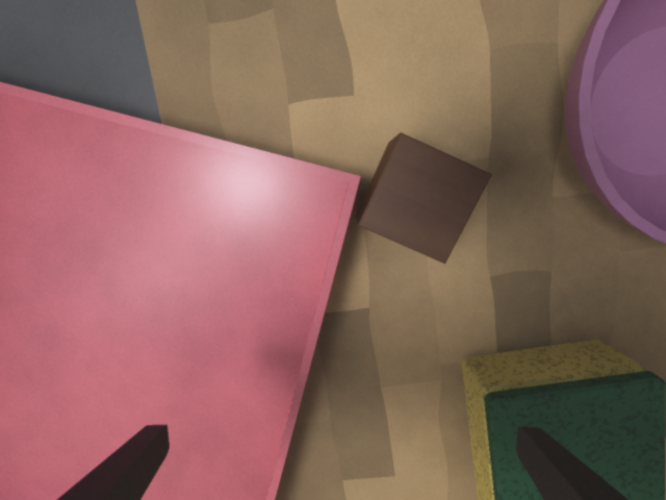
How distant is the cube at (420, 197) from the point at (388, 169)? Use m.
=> 0.013 m
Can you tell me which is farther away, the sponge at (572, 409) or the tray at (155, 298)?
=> The tray
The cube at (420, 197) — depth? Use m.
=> 0.103 m
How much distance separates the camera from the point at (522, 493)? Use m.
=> 0.122 m
